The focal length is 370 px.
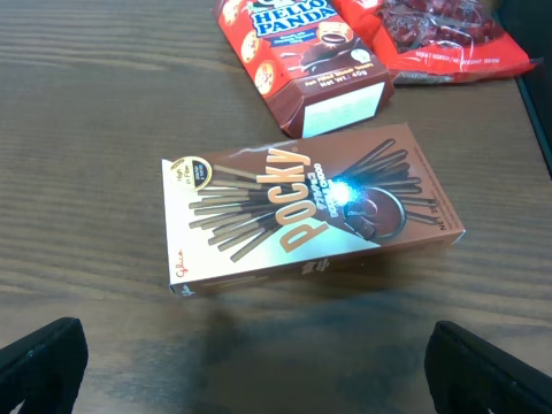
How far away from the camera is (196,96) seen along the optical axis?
0.270 metres

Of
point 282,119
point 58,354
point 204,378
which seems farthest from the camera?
point 282,119

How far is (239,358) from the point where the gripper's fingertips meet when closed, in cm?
9.1

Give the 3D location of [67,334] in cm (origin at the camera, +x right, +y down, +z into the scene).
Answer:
(-5.0, 3.0, 8.5)

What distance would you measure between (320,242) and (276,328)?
48 millimetres

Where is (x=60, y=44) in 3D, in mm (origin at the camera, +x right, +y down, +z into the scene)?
(-181, -136, 300)

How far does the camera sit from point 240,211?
19.3 cm

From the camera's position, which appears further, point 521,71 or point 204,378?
point 521,71

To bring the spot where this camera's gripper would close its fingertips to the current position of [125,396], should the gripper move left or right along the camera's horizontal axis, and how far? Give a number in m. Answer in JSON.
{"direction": "left", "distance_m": 0.062}

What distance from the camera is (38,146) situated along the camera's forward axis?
24.1cm

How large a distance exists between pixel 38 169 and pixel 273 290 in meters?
0.170

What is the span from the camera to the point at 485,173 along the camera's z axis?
241mm

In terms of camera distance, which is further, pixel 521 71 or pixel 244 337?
pixel 521 71

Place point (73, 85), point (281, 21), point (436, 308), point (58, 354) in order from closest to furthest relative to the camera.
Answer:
point (58, 354) → point (436, 308) → point (281, 21) → point (73, 85)

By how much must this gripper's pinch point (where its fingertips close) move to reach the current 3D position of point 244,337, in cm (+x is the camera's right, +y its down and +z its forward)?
(-0.9, 3.0, 8.7)

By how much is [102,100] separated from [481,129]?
267 millimetres

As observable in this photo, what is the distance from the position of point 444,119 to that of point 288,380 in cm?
20.1

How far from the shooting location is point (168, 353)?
0.579 feet

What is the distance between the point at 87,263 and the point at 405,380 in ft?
0.564

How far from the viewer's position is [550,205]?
230 mm

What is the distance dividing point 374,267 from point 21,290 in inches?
7.45

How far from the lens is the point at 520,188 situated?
0.236 metres

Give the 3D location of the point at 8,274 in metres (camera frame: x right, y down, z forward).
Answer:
(-0.146, 0.037, 0.194)

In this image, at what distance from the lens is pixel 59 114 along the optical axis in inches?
10.14

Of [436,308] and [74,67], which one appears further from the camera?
[74,67]

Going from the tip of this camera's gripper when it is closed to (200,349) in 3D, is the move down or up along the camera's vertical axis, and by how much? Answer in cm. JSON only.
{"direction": "down", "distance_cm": 3.5}

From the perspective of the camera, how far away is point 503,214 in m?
0.225
